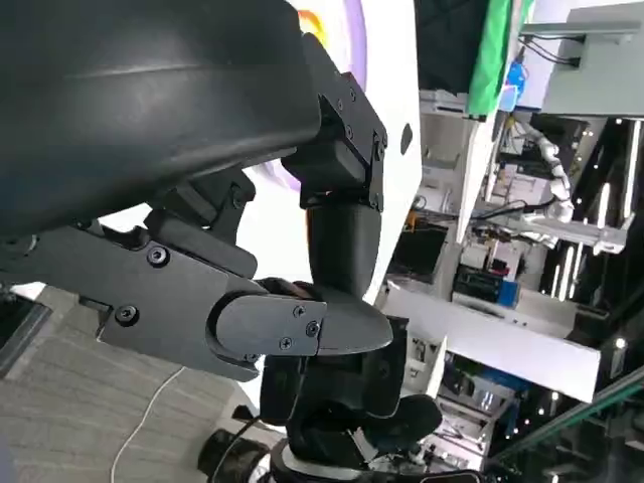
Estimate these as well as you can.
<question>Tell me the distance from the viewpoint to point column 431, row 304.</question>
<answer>Point column 431, row 304 appears at a camera distance of 3.04 m.</answer>
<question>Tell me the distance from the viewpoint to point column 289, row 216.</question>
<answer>Point column 289, row 216 appears at a camera distance of 0.40 m.</answer>
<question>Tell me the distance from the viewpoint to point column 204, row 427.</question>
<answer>Point column 204, row 427 appears at a camera distance of 1.67 m.</answer>
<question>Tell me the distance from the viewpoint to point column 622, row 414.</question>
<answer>Point column 622, row 414 appears at a camera distance of 3.71 m.</answer>
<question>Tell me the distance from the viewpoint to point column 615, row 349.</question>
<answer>Point column 615, row 349 appears at a camera distance of 4.06 m.</answer>
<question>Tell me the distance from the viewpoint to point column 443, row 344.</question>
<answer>Point column 443, row 344 appears at a camera distance of 2.81 m.</answer>
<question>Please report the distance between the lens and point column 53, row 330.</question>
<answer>The estimated depth of point column 53, row 330 from the camera is 0.98 m.</answer>
